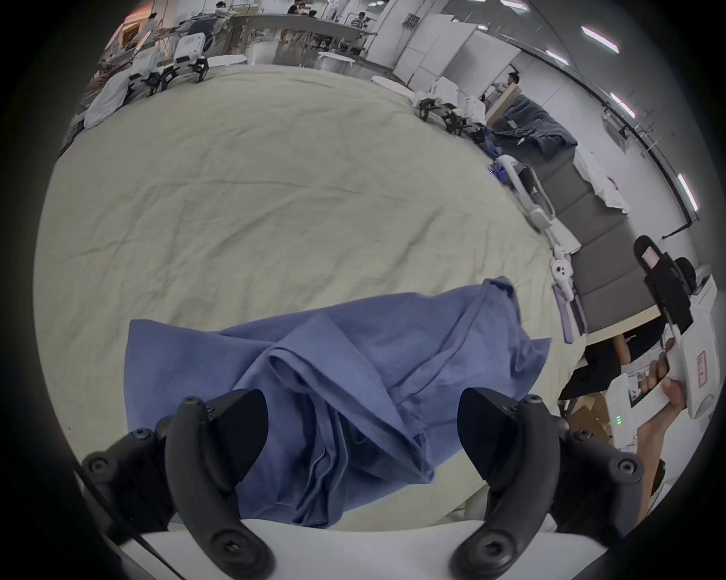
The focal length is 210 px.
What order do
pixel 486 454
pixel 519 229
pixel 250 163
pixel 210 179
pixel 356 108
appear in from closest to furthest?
pixel 486 454 < pixel 210 179 < pixel 250 163 < pixel 356 108 < pixel 519 229

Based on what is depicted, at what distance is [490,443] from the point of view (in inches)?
2.38

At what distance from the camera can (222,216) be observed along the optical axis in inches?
6.94

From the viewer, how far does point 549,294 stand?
410 millimetres

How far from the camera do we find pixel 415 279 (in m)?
0.236

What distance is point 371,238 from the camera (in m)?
0.235

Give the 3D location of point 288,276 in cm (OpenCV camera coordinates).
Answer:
(-6.6, -1.2, 18.0)

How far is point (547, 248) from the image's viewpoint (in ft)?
1.755

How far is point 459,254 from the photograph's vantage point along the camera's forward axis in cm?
29.2

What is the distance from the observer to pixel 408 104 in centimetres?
59.9

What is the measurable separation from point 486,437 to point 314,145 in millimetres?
370

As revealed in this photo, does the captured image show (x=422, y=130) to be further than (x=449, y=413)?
Yes

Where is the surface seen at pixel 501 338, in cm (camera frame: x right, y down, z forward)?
(14.1, 4.9, 18.6)

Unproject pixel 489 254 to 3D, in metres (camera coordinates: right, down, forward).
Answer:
(0.221, -0.063, 0.332)

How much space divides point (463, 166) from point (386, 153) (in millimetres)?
280

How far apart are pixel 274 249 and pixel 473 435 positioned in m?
0.201

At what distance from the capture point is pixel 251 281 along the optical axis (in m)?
0.166

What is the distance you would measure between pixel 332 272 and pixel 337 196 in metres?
0.105

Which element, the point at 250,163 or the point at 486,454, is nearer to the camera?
the point at 486,454

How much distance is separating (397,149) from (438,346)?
1.235 feet

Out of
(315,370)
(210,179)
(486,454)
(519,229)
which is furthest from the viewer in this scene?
(519,229)

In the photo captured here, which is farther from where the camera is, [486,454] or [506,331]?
[506,331]

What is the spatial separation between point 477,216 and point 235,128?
1.511ft
